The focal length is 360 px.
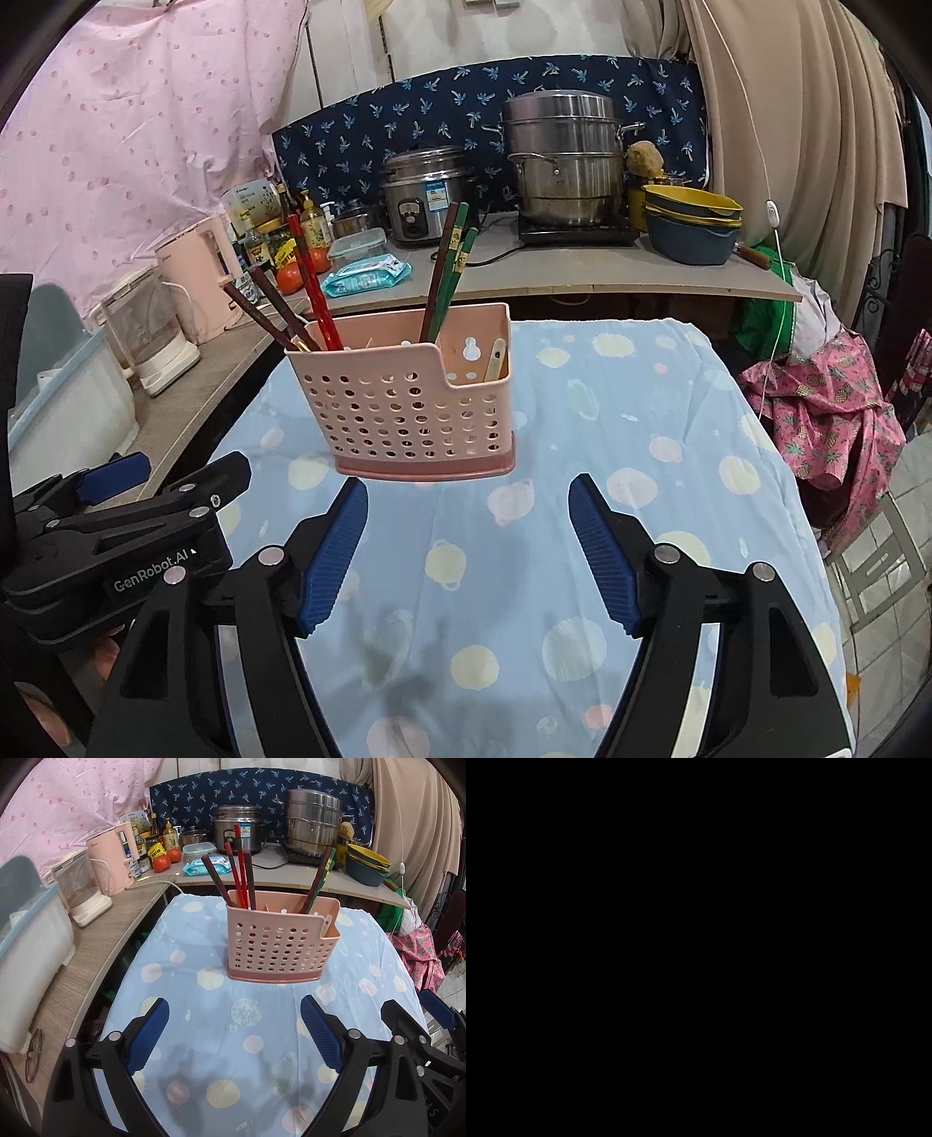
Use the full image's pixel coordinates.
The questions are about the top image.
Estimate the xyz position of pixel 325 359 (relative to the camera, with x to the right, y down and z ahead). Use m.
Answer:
(-0.111, -0.025, 0.266)

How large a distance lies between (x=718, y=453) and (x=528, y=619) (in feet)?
0.821

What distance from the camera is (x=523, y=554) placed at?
26.4 cm

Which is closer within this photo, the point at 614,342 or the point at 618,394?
the point at 618,394

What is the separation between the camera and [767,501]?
0.246 metres

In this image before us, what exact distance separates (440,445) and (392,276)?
1.602 ft

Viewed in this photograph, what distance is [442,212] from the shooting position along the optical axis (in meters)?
0.822

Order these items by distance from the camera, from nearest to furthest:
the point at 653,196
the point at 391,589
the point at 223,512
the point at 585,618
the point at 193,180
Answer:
the point at 585,618, the point at 391,589, the point at 223,512, the point at 653,196, the point at 193,180

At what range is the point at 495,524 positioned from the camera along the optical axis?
29.1cm

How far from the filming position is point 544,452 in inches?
13.61

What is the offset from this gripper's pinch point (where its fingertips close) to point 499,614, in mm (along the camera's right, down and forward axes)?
(22, 126, 100)

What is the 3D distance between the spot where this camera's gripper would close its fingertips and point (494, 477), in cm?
20.6

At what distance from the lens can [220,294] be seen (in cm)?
61.6

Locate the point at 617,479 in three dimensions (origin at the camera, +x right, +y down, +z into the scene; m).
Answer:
(0.136, 0.080, 0.306)

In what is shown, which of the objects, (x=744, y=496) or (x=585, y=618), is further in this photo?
(x=744, y=496)

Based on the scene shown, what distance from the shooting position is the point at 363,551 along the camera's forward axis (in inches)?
11.12

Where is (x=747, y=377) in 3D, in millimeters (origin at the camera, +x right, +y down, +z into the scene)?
(669, -38, 679)

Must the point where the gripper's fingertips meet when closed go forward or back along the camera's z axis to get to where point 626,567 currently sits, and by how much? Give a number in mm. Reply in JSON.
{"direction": "back", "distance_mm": 62}

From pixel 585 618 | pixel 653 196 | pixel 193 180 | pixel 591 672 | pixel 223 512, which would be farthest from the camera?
pixel 193 180

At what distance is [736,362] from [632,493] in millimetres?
700

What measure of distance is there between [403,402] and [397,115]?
1.067 m

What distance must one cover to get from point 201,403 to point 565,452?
1.647 feet

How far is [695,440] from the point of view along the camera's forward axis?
32.3cm

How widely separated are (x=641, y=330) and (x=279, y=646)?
562mm

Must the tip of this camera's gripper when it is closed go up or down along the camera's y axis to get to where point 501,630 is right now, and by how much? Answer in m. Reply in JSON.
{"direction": "down", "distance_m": 0.135}

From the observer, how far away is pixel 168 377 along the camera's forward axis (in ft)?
1.612
